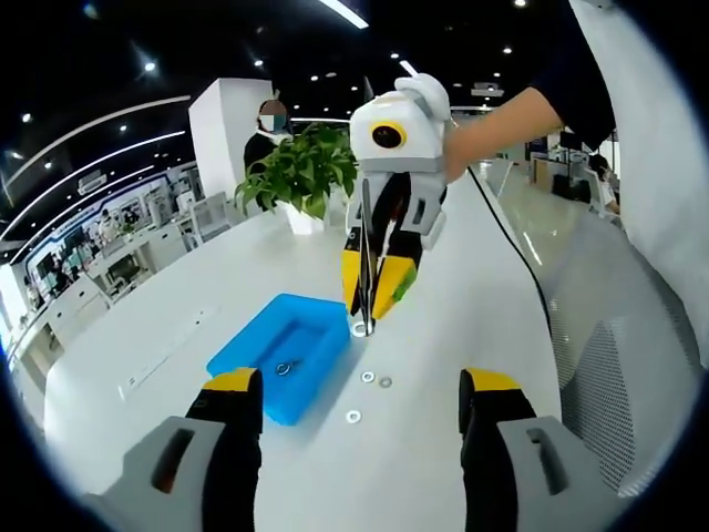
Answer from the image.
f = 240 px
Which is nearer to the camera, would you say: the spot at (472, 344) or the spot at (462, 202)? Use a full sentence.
Of the spot at (472, 344) and the spot at (462, 202), the camera is closer to the spot at (472, 344).

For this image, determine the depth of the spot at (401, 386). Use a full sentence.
The depth of the spot at (401, 386) is 0.229 metres.

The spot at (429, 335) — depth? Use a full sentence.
The estimated depth of the spot at (429, 335) from the camera is 0.290 metres.

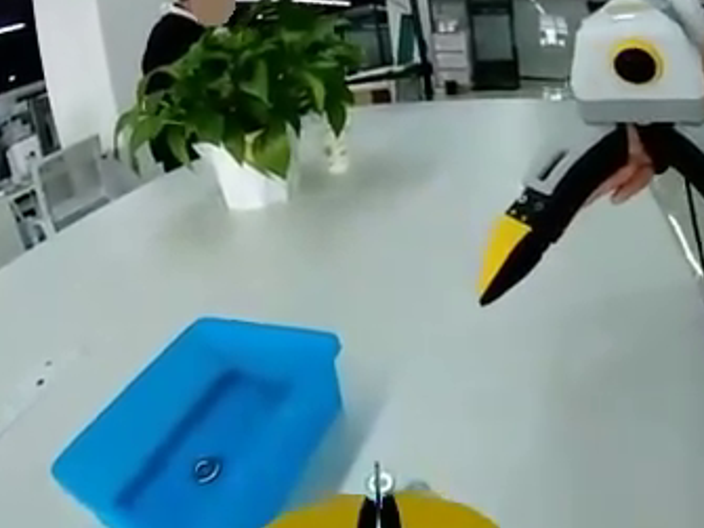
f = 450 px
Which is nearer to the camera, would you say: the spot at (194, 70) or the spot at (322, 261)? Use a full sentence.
Of the spot at (194, 70) and the spot at (322, 261), the camera is closer to the spot at (322, 261).

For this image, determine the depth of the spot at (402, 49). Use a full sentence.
The depth of the spot at (402, 49) is 1.793 metres.

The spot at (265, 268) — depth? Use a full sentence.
The estimated depth of the spot at (265, 268) from the camera is 0.503 metres.

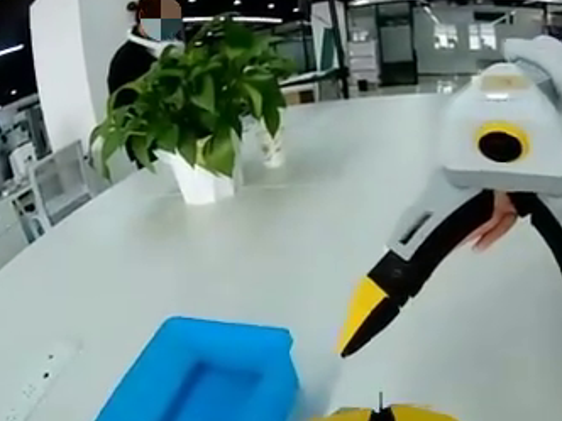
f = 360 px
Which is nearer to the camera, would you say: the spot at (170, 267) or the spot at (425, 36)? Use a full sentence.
Of the spot at (170, 267) and the spot at (425, 36), the camera is closer to the spot at (170, 267).

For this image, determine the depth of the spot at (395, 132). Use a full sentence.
The depth of the spot at (395, 132) is 0.901 metres.

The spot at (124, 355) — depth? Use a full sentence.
The estimated depth of the spot at (124, 355) from the camera is 0.335 metres.

